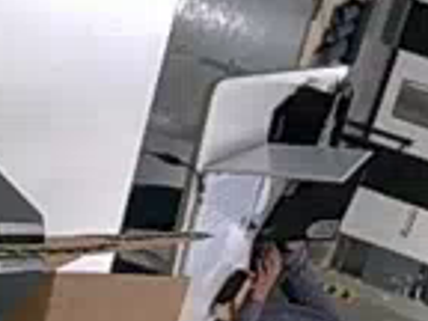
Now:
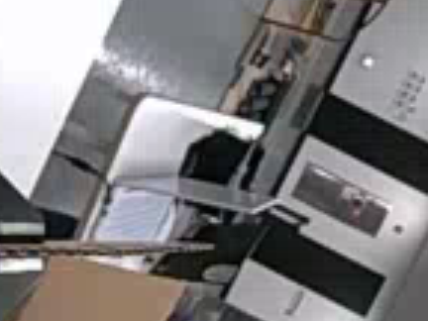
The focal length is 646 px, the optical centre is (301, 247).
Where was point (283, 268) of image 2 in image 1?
[394, 191]
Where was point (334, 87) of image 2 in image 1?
out of view
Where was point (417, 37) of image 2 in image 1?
out of view
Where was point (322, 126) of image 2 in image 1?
[413, 37]
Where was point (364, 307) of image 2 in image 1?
out of view
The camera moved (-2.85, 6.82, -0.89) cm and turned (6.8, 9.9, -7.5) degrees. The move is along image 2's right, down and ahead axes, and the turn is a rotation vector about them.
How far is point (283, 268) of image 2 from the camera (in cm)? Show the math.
In image 1: (394, 191)
Lens distortion: small
Without the rotation = (394, 191) rotated by (-6.8, -9.9, 7.5) degrees = (283, 273)
Shift in y = 273 - 268 = 5 px, too small to triangulate
Estimated depth ≈ 1115.2 cm
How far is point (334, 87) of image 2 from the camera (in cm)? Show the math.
In image 1: out of view, so can't triangulate
Estimated depth ≈ 1082.7 cm
